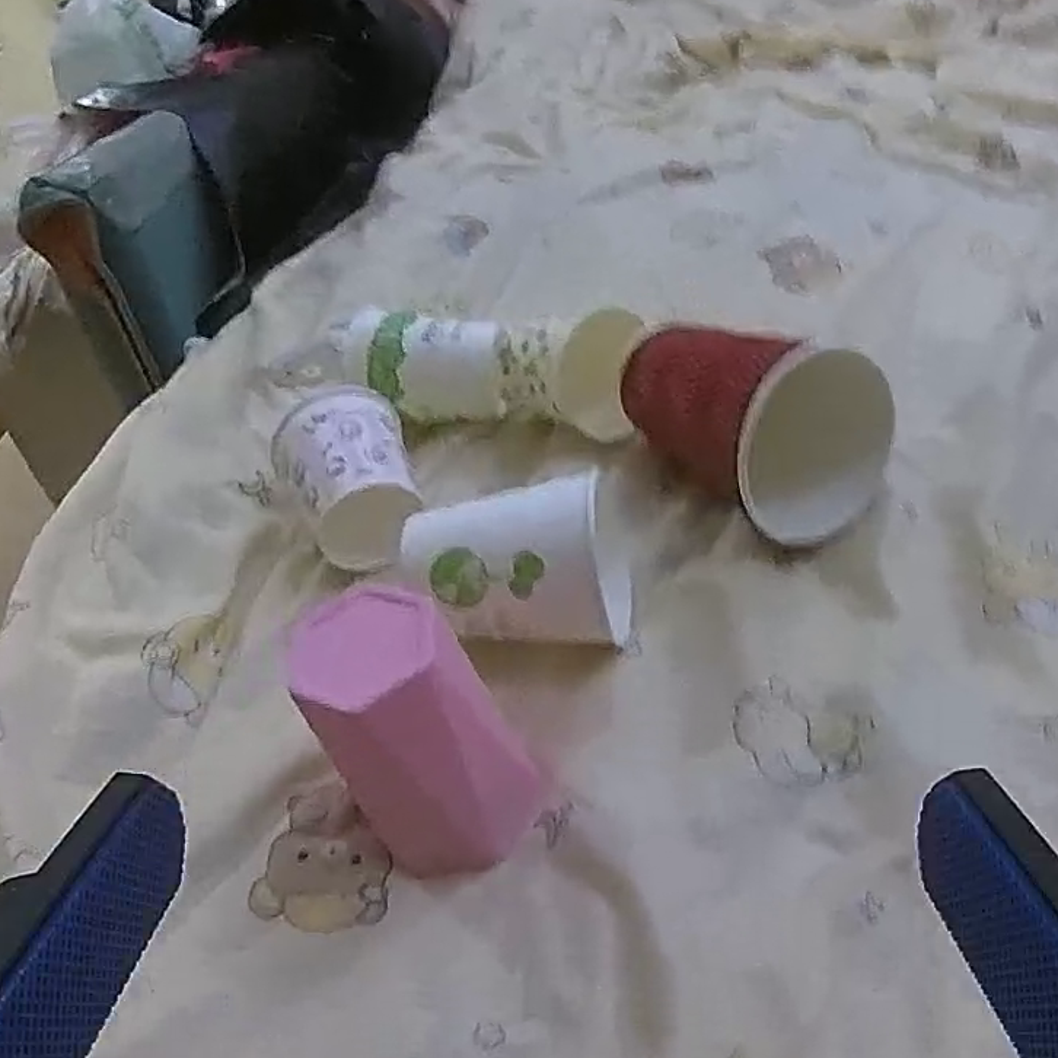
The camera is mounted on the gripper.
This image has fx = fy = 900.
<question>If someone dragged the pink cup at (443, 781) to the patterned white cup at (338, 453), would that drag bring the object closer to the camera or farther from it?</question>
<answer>farther</answer>
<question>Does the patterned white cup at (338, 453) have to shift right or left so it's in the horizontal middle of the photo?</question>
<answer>right</answer>
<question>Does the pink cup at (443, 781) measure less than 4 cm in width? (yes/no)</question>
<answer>no</answer>
